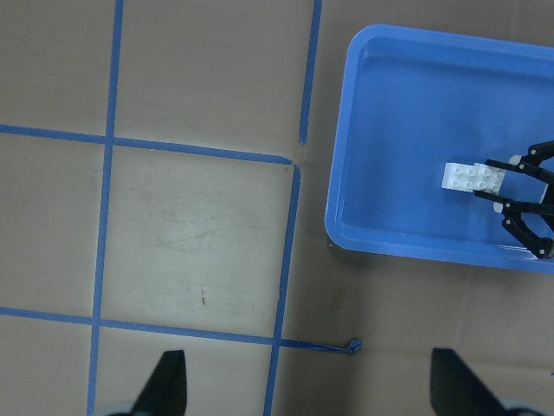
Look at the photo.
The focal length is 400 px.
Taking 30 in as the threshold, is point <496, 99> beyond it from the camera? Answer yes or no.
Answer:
no
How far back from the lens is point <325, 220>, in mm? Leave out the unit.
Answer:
484
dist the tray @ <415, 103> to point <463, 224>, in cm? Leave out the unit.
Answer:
16.6
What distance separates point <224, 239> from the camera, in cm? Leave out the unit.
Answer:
51.8
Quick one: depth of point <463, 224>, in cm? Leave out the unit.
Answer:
51.5
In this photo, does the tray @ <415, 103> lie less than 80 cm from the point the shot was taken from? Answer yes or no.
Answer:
yes
